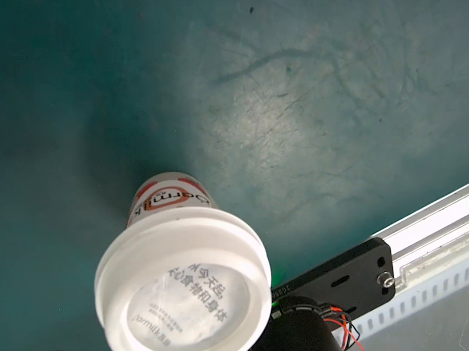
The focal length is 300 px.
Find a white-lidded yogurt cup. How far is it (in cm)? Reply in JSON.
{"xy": [183, 271], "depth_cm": 9.7}
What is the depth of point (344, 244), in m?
0.223
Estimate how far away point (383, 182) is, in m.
0.204
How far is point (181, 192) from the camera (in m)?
0.138
